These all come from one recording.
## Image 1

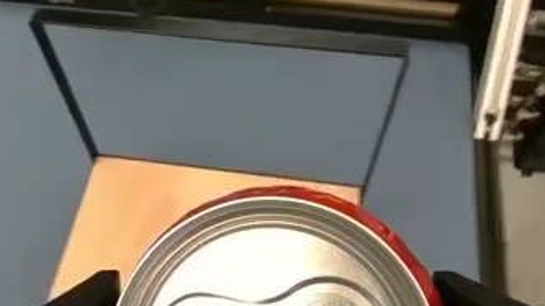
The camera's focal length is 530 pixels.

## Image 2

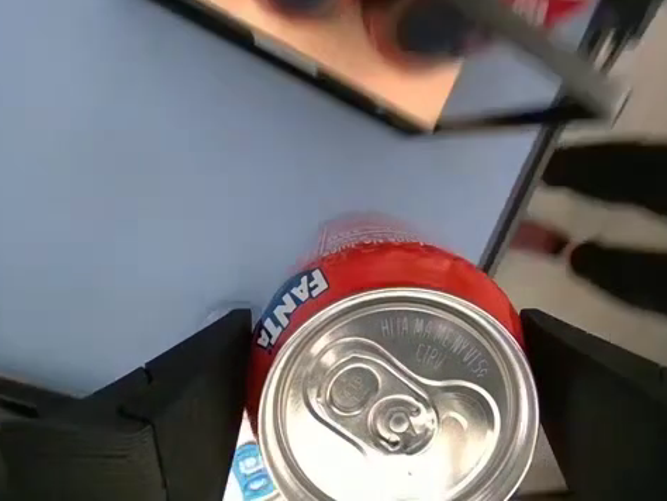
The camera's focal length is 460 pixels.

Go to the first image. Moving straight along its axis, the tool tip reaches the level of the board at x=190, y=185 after 0.296 meters.
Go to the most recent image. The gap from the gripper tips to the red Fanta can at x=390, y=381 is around 0.016 meters.
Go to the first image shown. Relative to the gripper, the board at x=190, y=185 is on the left.
